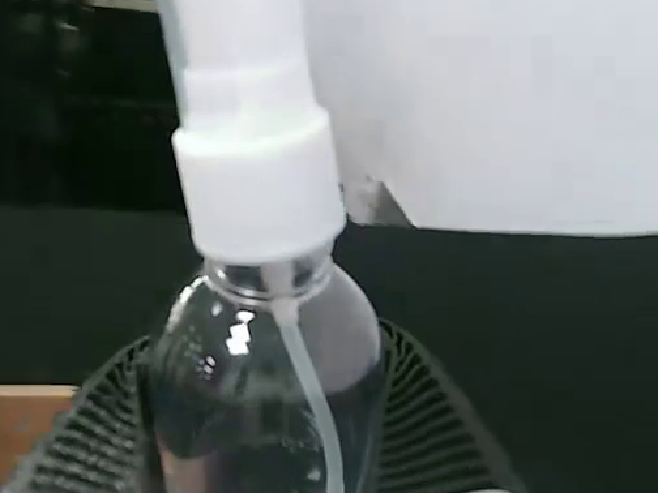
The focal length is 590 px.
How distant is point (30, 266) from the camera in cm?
37.5

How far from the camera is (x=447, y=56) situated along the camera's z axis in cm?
100.0

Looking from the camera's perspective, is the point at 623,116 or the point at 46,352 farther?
the point at 623,116

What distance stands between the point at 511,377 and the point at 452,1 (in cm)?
79.9

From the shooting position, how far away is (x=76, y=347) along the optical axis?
0.319m

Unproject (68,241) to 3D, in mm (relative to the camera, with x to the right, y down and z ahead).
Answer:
(-182, -3, 406)

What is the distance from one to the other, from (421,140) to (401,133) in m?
0.093

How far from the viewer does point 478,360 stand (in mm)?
350

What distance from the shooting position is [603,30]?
671 mm

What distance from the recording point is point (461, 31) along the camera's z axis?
95.7cm

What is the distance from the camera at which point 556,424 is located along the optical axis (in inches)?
12.46

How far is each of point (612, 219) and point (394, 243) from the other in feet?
1.106

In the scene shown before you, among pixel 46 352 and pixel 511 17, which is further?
pixel 511 17

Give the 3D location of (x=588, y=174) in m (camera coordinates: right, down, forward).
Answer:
(0.297, -0.084, 0.704)

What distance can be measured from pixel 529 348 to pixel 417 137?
79.9 cm

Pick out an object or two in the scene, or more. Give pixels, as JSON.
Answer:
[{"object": "bottle", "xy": [255, 388]}]

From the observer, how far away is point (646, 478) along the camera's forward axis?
294 millimetres

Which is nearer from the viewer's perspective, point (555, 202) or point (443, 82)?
point (555, 202)
